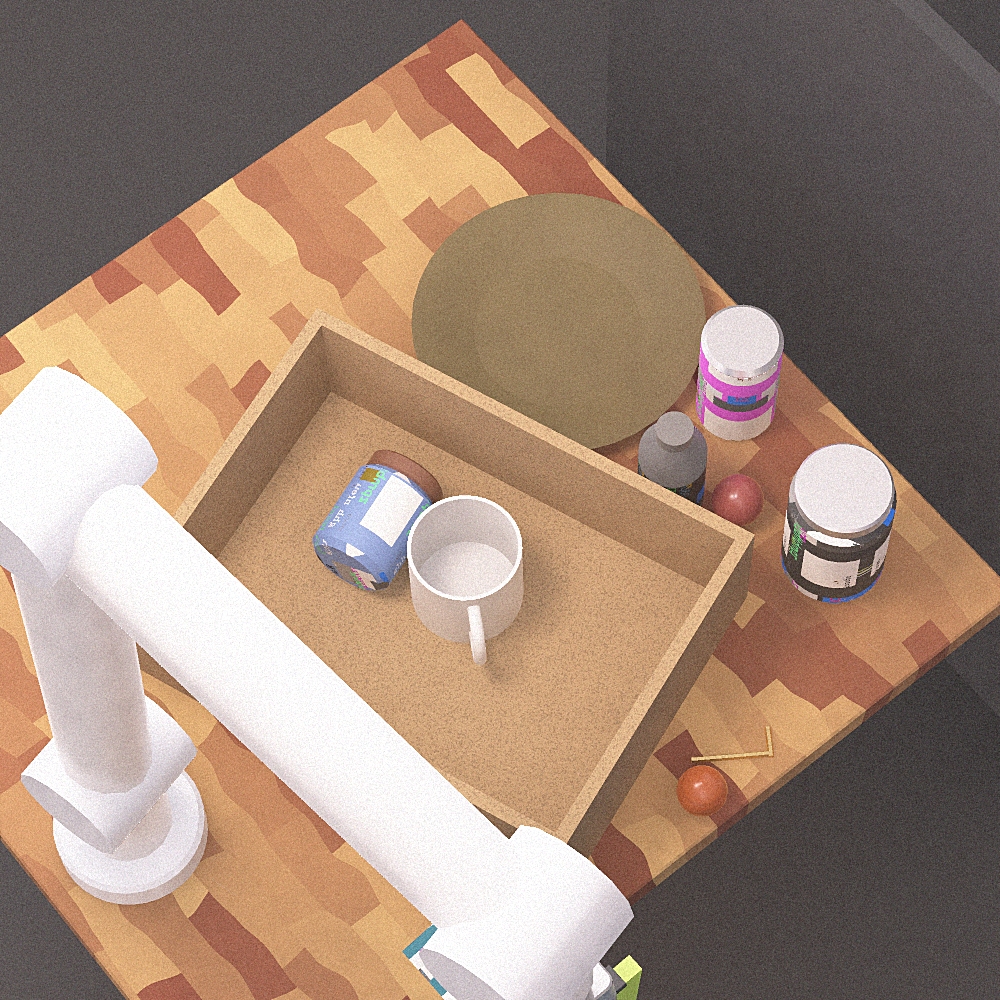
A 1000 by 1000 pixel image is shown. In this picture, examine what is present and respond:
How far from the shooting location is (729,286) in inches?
130.30

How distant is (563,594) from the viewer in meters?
2.685

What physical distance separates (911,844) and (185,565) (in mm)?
1572

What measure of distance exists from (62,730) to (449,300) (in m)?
0.638

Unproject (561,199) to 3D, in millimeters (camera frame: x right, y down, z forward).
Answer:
(52, -255, 2819)

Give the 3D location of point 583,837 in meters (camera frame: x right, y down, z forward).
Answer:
(0.063, 0.257, 2.525)

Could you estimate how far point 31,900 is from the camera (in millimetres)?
3356

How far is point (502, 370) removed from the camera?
277.1 centimetres

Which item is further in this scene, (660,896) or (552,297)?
(660,896)

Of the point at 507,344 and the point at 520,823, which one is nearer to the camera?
the point at 520,823

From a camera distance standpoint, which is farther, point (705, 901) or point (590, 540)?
point (705, 901)

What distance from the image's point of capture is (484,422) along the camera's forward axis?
2647 mm

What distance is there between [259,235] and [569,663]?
476mm

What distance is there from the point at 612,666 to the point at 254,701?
745mm

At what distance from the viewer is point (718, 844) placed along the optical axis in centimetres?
336.9

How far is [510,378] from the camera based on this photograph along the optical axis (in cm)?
276.8

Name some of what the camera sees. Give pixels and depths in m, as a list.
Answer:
- plate [563, 314]: 2.793 m
- mug [466, 570]: 2.691 m

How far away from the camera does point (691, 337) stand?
2.763 meters
